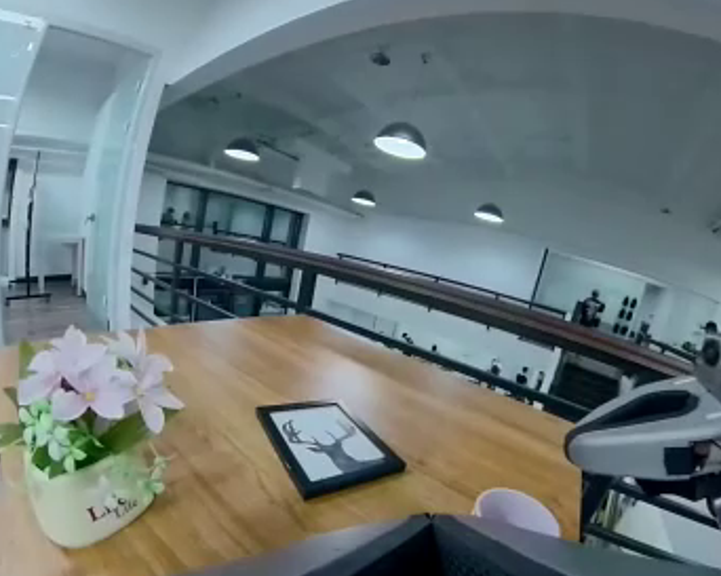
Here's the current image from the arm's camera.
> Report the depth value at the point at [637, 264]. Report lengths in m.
4.26 m
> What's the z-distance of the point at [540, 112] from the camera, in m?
3.52 m
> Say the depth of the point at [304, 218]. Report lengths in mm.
7346 mm
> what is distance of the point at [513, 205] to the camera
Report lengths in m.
5.47 m
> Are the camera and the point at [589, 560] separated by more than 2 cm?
yep
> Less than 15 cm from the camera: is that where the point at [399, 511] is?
nope
